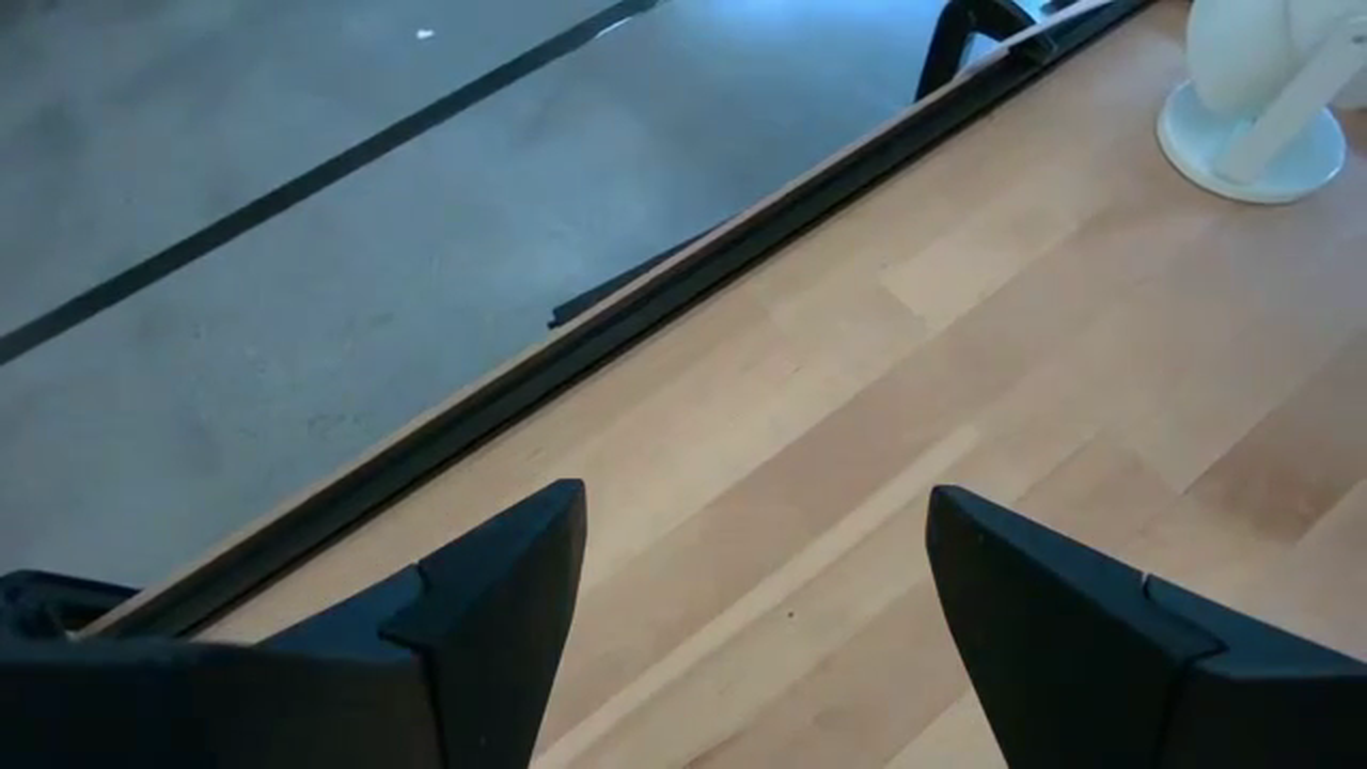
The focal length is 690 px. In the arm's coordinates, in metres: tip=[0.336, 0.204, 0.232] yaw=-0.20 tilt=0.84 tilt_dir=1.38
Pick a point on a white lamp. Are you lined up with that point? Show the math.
White lamp: pixel (1250, 135)
Where the gripper would land if lowered straight down: (721, 676)
Error right in the image ~ 0.305 m
Error up in the image ~ 0.275 m
Image right, in the arm's axes = (cos(yaw), sin(yaw)) = (cos(-0.20), sin(-0.20)) = (0.980, -0.199)
Image up, in the arm's axes = (-sin(yaw), cos(yaw)) = (0.199, 0.980)
Move = error right * image right + error up * image up = 0.305 * (0.980, -0.199) + 0.275 * (0.199, 0.980) = (0.354, 0.209) m
New position = tip + move = (0.336, 0.204) + (0.354, 0.209) = (0.690, 0.413) m
Length of the move = sqrt(0.354**2 + 0.209**2) = 0.411 m
Lined up (within 0.02 m)? 0.411 >= 0.02, so no
